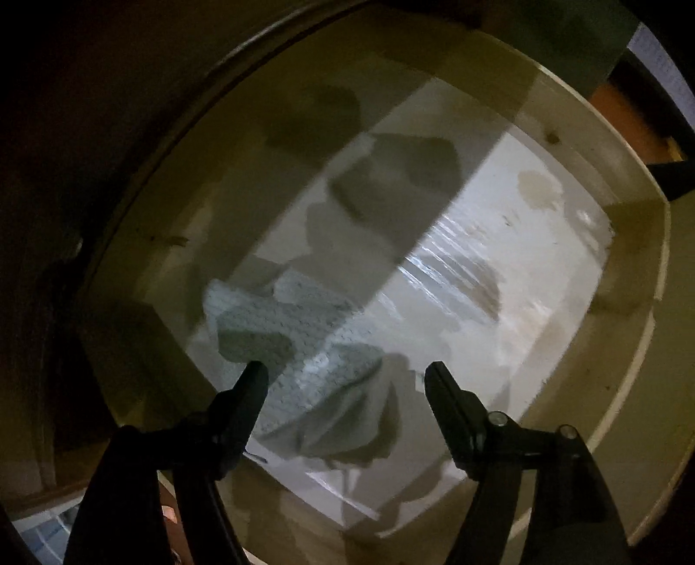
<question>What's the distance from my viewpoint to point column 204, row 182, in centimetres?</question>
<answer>about 19.7 cm</answer>
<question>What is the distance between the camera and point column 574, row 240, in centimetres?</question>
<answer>about 15.4 cm</answer>
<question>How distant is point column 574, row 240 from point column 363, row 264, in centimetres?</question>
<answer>about 17.5 cm</answer>
